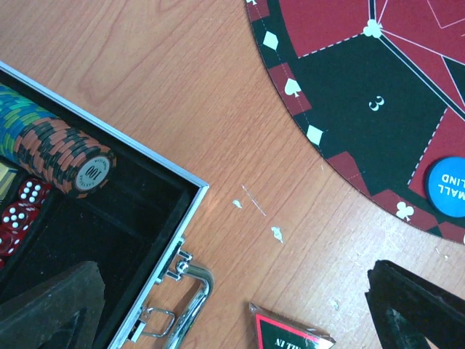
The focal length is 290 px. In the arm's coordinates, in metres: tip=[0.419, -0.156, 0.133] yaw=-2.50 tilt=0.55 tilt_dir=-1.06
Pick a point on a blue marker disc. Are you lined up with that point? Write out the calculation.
Blue marker disc: pixel (446, 177)
Going straight down, the gripper lands at: (221, 239)
Error right in the image ~ 0.180 m
Error up in the image ~ 0.048 m
Image right, in the arm's axes = (cos(yaw), sin(yaw)) = (cos(-2.50), sin(-2.50)) = (-0.801, -0.598)
Image up, in the arm's axes = (-sin(yaw), cos(yaw)) = (0.598, -0.801)
Move = error right * image right + error up * image up = 0.180 * (-0.801, -0.598) + 0.048 * (0.598, -0.801) = (-0.115, -0.146) m
Goal = tip + move = (0.419, -0.156) + (-0.115, -0.146) = (0.304, -0.302) m
Distance to move = sqrt((-0.115)**2 + (-0.146)**2) = 0.186 m
Lined up (within 0.02 m)? 0.186 >= 0.02, so no
